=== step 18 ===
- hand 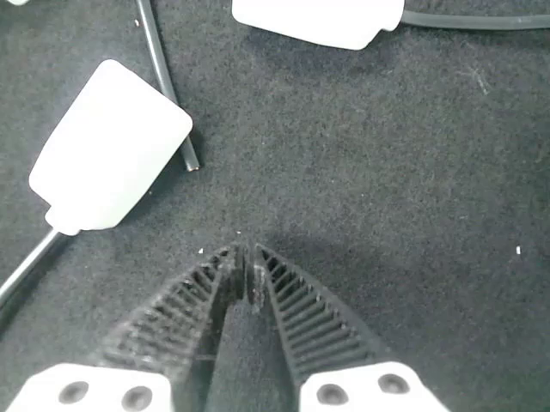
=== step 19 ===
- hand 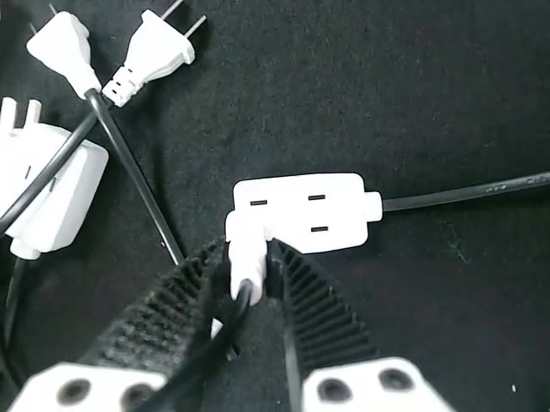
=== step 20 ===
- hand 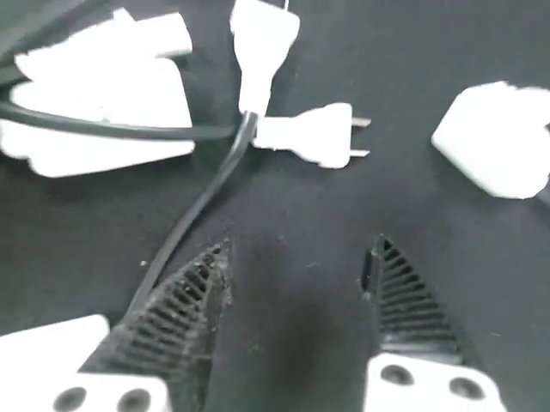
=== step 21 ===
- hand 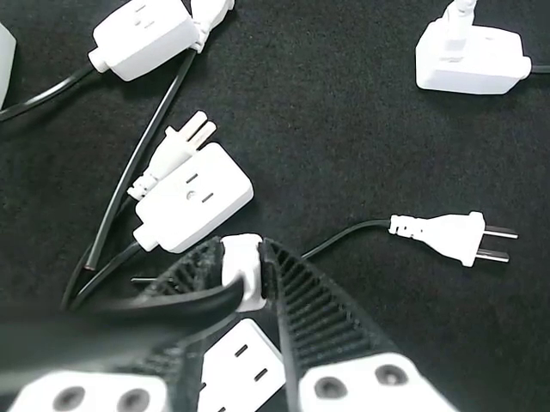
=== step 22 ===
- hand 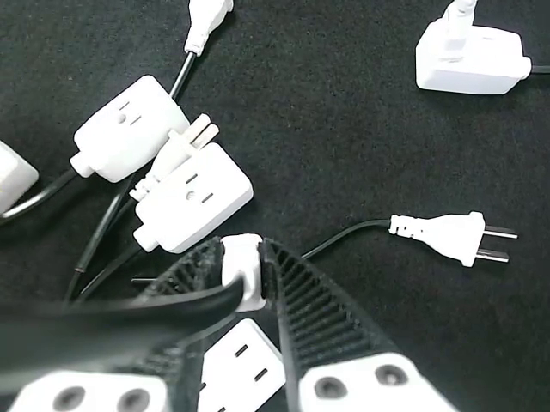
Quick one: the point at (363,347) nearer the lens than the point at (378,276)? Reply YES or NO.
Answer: YES
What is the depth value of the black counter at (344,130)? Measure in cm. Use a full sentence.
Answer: The black counter at (344,130) has a depth from the camera of 20.2 cm.
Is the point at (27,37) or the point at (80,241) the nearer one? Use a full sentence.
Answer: Comparing the point at (27,37) and the point at (80,241), the smaller distance from the camera belongs to the point at (80,241).
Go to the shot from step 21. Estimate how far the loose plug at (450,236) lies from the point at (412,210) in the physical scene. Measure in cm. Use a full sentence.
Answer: The real-world distance between the point at (412,210) and the loose plug at (450,236) is approximately 2.2 cm.
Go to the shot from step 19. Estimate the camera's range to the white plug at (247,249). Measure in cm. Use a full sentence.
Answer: The white plug at (247,249) has a depth from the camera of 12.4 cm.
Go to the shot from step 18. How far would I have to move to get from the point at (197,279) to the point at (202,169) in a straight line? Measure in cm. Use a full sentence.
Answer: In the real scene, the point at (197,279) and the point at (202,169) are separated by 4.3 cm, point to point.
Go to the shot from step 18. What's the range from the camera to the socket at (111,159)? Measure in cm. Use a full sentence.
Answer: From the look of it, the socket at (111,159) is 12.0 cm from the camera.
